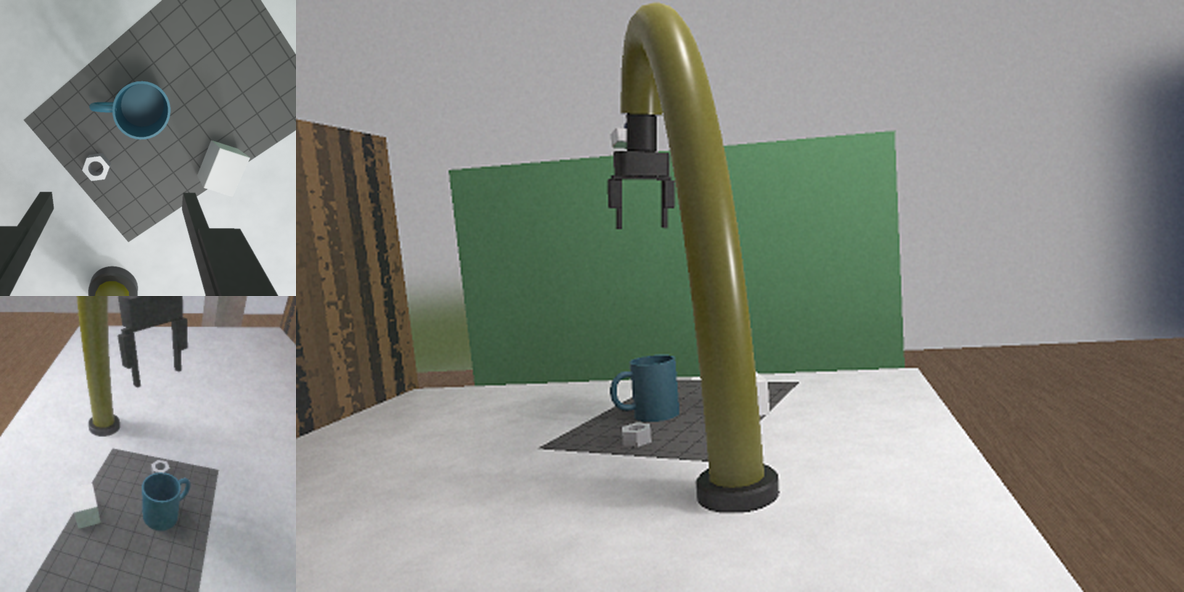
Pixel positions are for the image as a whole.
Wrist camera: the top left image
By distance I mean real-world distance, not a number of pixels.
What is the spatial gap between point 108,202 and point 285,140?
30.1 cm

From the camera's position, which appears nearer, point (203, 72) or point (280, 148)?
point (203, 72)

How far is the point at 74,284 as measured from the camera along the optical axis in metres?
0.498

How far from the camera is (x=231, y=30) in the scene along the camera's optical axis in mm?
396

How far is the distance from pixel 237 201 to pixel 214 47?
9.75 inches

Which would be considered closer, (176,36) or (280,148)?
(176,36)

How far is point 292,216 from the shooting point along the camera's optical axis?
1.526 ft

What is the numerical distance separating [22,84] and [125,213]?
271mm

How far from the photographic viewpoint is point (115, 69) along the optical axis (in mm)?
408

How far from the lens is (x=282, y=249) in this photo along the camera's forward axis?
480 millimetres

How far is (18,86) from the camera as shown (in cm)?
41.3

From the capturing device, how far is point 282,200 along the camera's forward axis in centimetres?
45.9

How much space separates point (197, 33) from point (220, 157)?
18.2cm

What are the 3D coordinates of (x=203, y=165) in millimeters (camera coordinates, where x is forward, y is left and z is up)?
(433, -86, -27)

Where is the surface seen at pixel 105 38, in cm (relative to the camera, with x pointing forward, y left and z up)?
(39.8, 6.3, 16.3)

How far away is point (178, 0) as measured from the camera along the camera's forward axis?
386 mm
